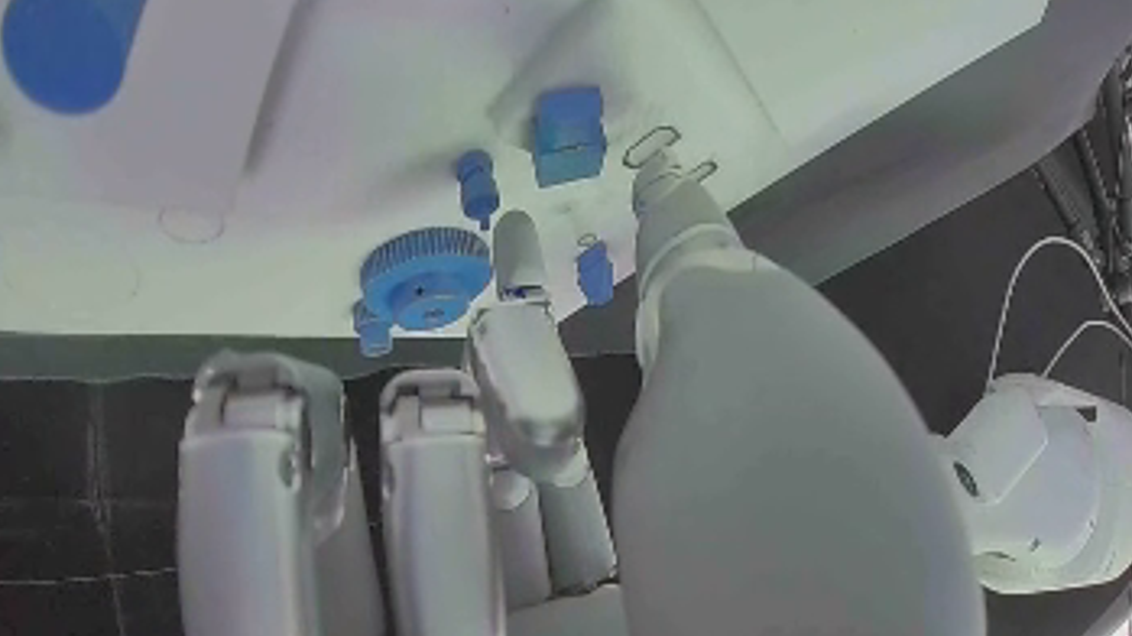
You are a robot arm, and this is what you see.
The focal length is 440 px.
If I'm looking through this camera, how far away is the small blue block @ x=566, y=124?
Approx. 121 millimeters
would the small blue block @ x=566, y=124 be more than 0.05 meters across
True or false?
False
